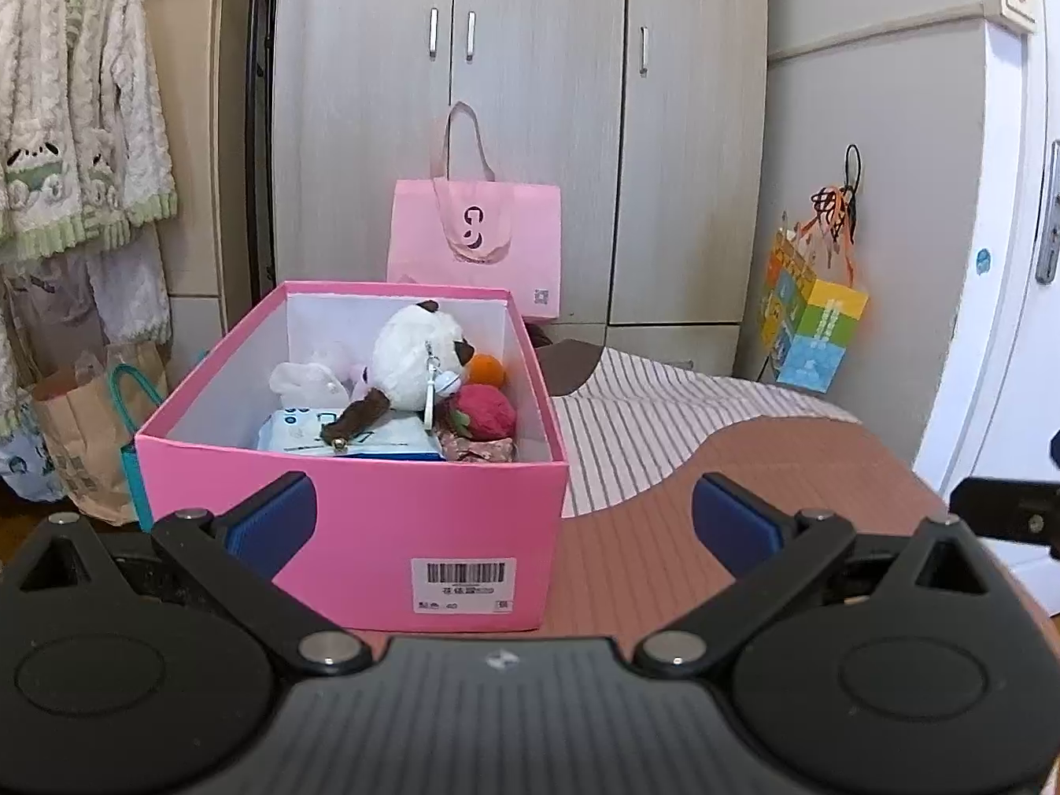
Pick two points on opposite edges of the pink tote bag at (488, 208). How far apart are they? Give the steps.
Actual size ≈ 31.6 cm
Edge pixels: (397, 184), (560, 227)
Apparent size = √((560 − 397)² + (227 − 184)²) = 169 px
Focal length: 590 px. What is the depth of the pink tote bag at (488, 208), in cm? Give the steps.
Distance from the camera = focal length × actual size ÷ apparent size = 590 × 31.6 ÷ 169 = 110.3 cm
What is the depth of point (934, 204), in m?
0.676
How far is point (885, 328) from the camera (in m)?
0.800
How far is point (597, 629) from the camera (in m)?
0.290
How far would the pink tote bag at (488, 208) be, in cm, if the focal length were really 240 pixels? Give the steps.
Distance from the camera = focal length × actual size ÷ apparent size = 240 × 31.6 ÷ 169 = 44.9 cm
